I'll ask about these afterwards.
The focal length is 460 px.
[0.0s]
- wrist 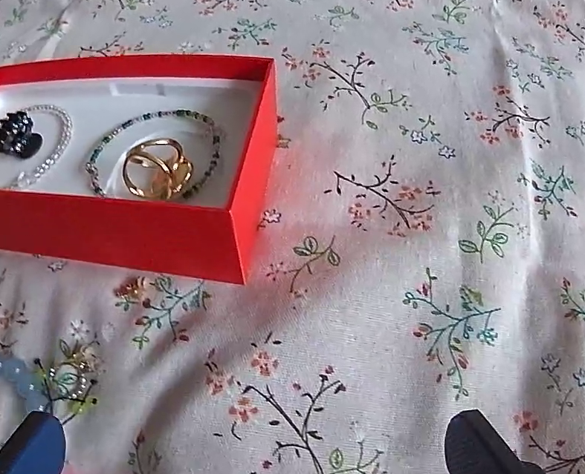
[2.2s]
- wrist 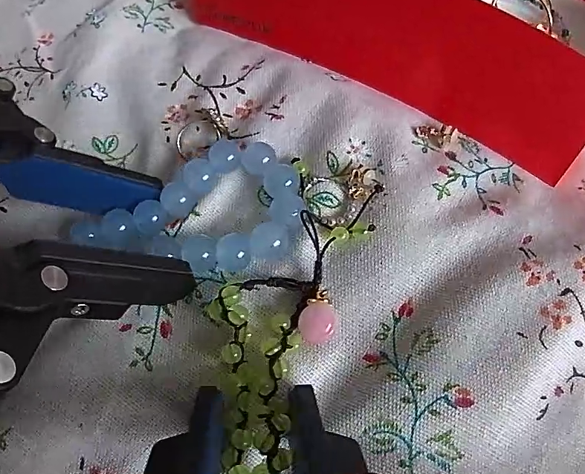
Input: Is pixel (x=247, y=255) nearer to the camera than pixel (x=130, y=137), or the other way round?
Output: pixel (x=247, y=255)
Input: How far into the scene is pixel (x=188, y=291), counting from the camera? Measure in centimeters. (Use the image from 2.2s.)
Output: 12.5 centimetres
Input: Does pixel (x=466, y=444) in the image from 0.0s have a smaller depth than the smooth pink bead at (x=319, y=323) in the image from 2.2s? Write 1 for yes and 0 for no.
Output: 1
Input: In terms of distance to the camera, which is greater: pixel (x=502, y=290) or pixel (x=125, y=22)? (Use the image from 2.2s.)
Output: pixel (x=125, y=22)
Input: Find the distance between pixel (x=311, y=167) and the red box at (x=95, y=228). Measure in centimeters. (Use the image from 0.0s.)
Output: 11.4 centimetres
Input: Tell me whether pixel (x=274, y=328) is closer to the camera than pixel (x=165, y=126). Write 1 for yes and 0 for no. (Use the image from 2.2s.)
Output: 1
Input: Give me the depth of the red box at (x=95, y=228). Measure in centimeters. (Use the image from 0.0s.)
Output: 18.2 centimetres
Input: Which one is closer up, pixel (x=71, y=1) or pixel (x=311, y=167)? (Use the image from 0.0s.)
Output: pixel (x=311, y=167)
